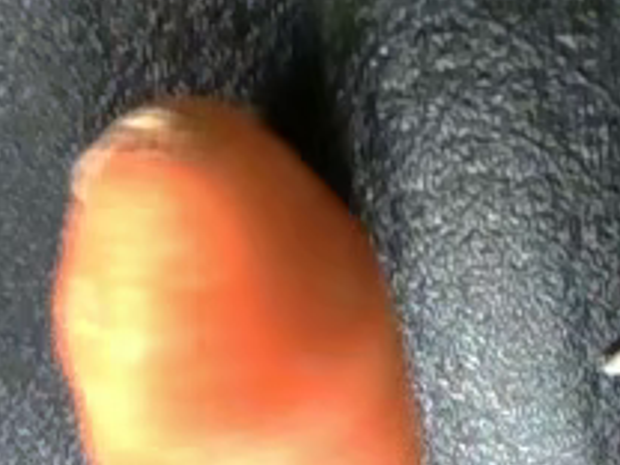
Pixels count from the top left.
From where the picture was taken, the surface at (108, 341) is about 6.4 cm away.
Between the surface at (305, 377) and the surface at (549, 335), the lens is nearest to the surface at (305, 377).
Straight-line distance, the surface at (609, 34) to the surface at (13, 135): 4.5 cm.
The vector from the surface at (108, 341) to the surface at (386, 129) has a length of 2.5 cm.
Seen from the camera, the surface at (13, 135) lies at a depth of 7.6 cm.
